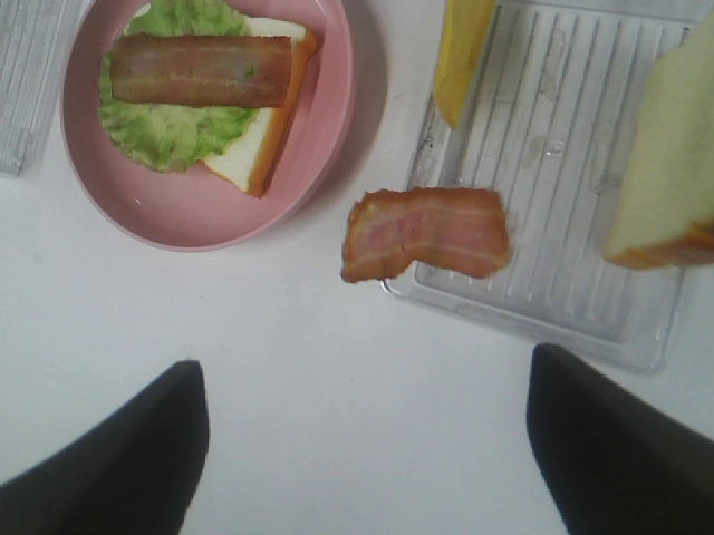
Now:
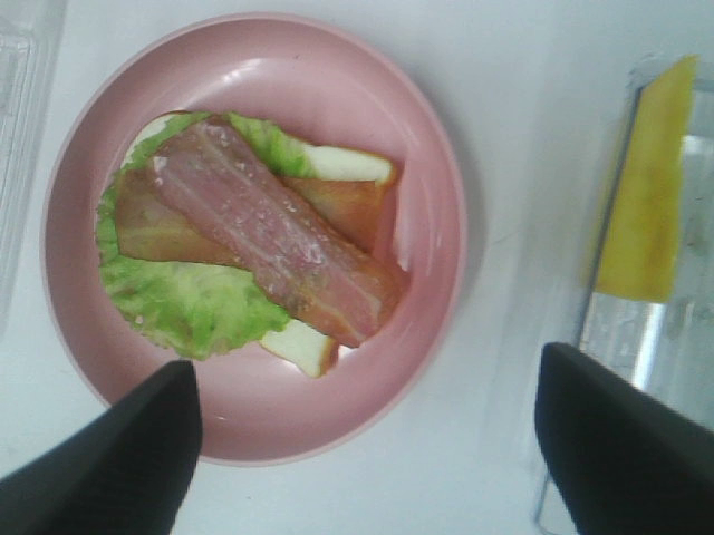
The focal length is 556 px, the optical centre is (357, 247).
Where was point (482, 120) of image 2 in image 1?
[385, 0]
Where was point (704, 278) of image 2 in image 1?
[548, 118]
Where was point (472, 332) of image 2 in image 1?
[369, 167]
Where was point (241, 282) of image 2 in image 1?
[194, 118]
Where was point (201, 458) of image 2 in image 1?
[157, 245]
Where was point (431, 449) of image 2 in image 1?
[332, 258]
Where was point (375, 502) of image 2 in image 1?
[289, 298]
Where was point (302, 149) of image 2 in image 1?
[243, 18]
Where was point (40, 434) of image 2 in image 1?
[58, 246]
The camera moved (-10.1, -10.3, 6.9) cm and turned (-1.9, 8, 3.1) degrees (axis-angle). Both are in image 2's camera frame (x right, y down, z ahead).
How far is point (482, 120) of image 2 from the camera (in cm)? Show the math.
In image 1: (385, 0)
Lens distortion: small
Corrected for the turn = (385, 0) rotated by (1.9, -8, -3.1) degrees = (293, -23)
Disparity in x = 293 - 482 = -189 px
Pixels from centre = 293 - 357 = -64 px
Depth = (focal length * move right - pixels from centre * move ahead) / disparity = (556 * (-10.1) - (-64) * 6.9) / (-189) = (-5615.6 - (-441.6)) / (-189) = -5174 / (-189) = 27.4 cm
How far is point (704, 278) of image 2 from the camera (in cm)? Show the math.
In image 1: (548, 118)
Lens distortion: small
Corrected for the turn = (548, 118) rotated by (1.9, -8, -3.1) degrees = (458, 96)
Disparity in x = 458 - 704 = -246 px
Pixels from centre = 458 - 357 = 101 px
Depth = (focal length * move right - pixels from centre * move ahead) / disparity = (556 * (-10.1) - 101 * 6.9) / (-246) = (-5615.6 - 696.9) / (-246) = -6312.5 / (-246) = 25.7 cm
